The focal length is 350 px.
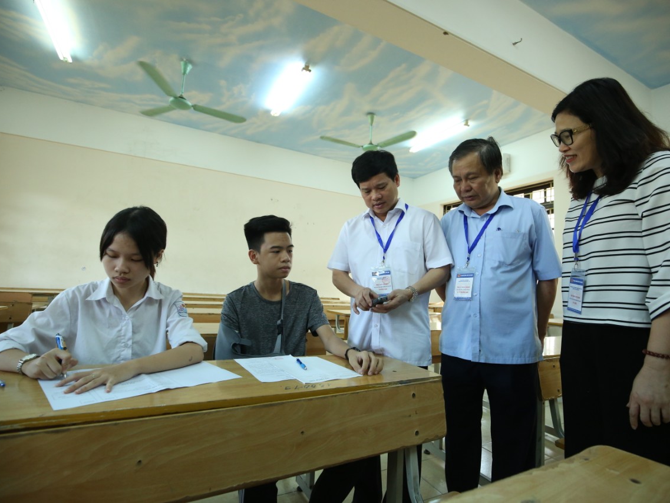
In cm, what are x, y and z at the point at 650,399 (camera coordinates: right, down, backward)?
(74, 34, -77)

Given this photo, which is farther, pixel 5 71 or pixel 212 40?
pixel 5 71

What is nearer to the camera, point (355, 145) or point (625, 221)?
point (625, 221)

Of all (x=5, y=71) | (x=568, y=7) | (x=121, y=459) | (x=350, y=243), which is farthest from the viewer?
(x=5, y=71)

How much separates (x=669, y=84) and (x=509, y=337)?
4977 millimetres

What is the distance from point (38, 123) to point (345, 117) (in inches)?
181

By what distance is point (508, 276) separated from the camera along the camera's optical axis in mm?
1290

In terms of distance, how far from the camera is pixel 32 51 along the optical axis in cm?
434

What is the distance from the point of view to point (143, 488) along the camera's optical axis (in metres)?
0.68

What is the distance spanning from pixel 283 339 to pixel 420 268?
64cm

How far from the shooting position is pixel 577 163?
0.99 m

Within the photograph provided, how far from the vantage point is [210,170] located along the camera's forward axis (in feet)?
21.1

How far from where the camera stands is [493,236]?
133 centimetres

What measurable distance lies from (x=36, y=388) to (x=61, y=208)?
589 cm

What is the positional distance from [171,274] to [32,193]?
2209 mm

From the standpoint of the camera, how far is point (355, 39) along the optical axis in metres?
3.69

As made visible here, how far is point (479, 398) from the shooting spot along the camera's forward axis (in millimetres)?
1332

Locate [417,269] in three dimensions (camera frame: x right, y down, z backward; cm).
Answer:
(34, 7, -141)

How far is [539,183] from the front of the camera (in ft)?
18.6

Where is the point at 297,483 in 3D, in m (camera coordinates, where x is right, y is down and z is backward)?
(-0.18, 1.17, -1.77)

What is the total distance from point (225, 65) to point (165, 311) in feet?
13.0

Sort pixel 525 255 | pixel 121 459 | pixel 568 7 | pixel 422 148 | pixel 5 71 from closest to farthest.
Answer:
pixel 121 459
pixel 525 255
pixel 568 7
pixel 5 71
pixel 422 148
